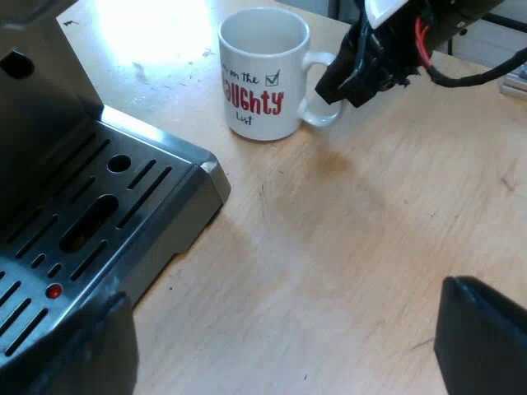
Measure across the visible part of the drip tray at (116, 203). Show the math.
Actual span ~ 12.5 cm
Opposite edges: (24, 190), (137, 299)
Apparent span = sqrt((137 - 24)**2 + (299 - 190)**2) = 157 px
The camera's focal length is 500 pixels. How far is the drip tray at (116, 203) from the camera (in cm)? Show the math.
Depth = focal length * actual span / apparent span = 500 * 12.5 / 157 = 39.8 cm
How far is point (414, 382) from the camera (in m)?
0.359
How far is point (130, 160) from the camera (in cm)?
41.0
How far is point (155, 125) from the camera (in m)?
0.511
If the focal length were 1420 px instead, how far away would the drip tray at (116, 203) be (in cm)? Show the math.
Depth = focal length * actual span / apparent span = 1420 * 12.5 / 157 = 113.1 cm
